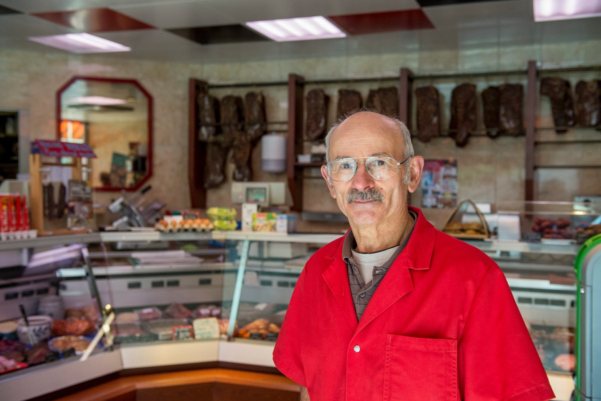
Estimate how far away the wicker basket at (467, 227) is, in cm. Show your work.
Edge pixels: (442, 230), (489, 230)
Physical span ~ 29.9 cm
Span in pixels = 489 - 442 = 47 px
Focal length ~ 510 px
Depth = focal length * physical span / span in pixels = 510 * 29.9 / 47 = 324.4 cm
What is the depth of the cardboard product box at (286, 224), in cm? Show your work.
Edge pixels: (276, 223), (297, 223)
Physical span ~ 13.7 cm
Span in pixels = 297 - 276 = 21 px
Depth = focal length * physical span / span in pixels = 510 * 13.7 / 21 = 332.7 cm
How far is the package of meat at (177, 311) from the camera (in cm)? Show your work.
Edge pixels: (164, 311), (191, 311)
Physical span ~ 16.8 cm
Span in pixels = 191 - 164 = 27 px
Depth = focal length * physical span / span in pixels = 510 * 16.8 / 27 = 317.3 cm
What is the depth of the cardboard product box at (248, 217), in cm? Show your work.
Edge pixels: (249, 203), (249, 231)
Physical span ~ 20.5 cm
Span in pixels = 231 - 203 = 28 px
Depth = focal length * physical span / span in pixels = 510 * 20.5 / 28 = 373.4 cm
